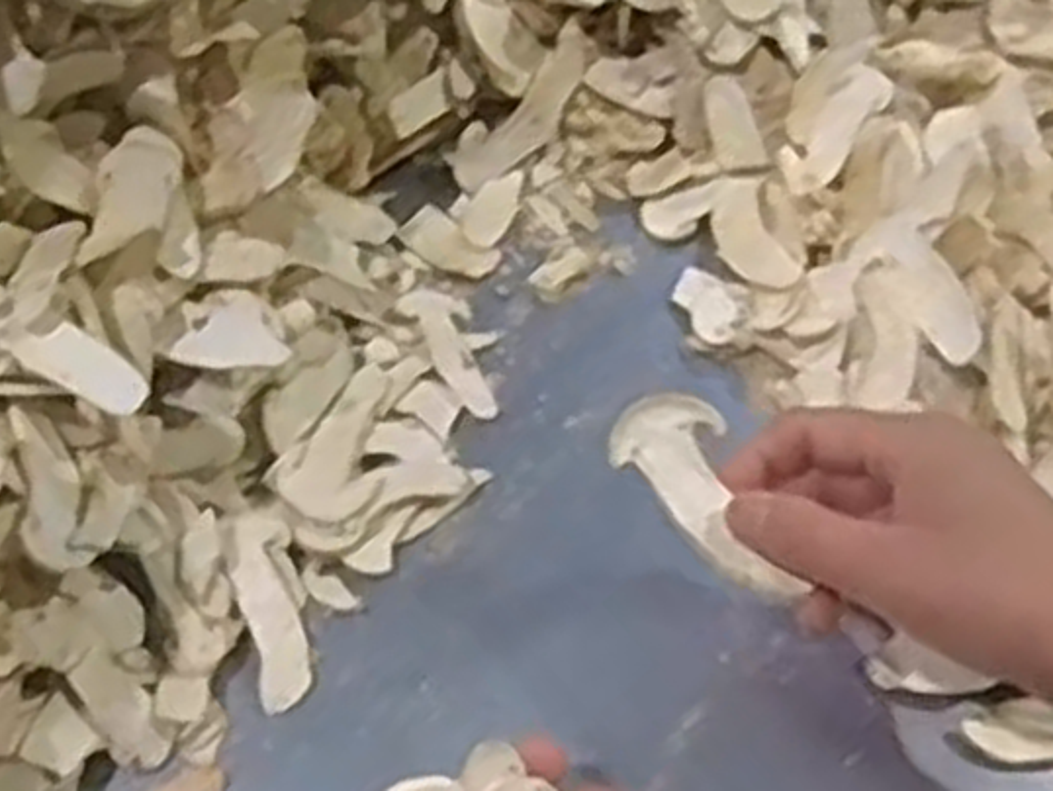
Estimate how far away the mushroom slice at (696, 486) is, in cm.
49.2
